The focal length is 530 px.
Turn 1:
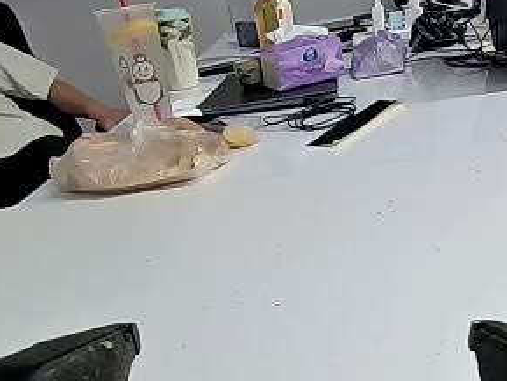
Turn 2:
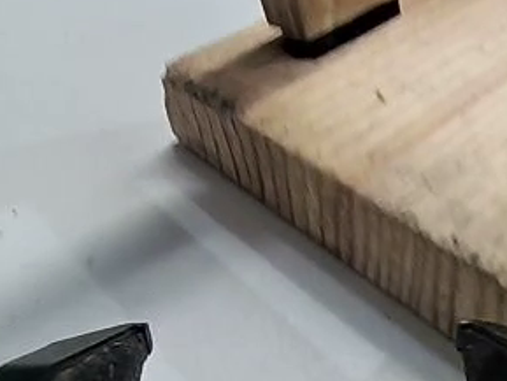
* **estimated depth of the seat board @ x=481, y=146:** 13.0 centimeters
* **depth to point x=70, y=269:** 14.3 centimeters
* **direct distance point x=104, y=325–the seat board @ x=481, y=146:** 10.0 centimeters
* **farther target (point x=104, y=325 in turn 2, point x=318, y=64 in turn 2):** point x=318, y=64 in turn 2
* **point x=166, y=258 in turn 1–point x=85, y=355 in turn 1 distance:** 37.9 centimeters
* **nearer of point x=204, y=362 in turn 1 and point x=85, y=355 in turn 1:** point x=85, y=355 in turn 1
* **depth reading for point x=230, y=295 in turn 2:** 12.9 centimeters
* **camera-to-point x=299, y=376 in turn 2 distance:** 10.8 centimeters
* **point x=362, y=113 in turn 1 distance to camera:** 80.5 centimeters
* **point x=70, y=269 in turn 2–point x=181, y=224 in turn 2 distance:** 3.2 centimeters
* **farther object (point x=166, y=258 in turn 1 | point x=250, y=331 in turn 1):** point x=166, y=258 in turn 1
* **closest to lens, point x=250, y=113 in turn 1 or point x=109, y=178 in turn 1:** point x=109, y=178 in turn 1
